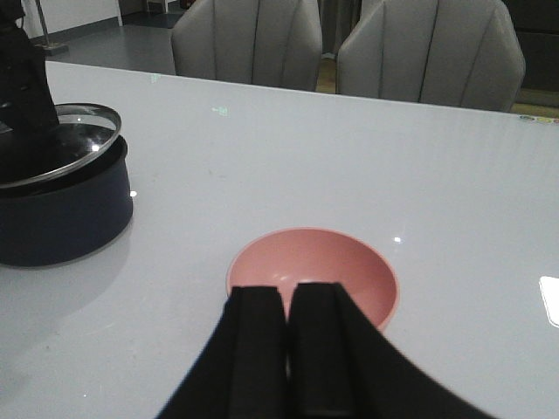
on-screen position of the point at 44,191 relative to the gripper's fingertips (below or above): Above.
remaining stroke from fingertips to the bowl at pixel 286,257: 10.0 inches.
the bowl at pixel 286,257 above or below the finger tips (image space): Above.
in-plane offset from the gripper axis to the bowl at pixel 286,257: 0.1 inches right, 4.7 inches down.
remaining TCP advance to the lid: 11.9 inches.
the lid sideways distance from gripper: 8.9 inches left.
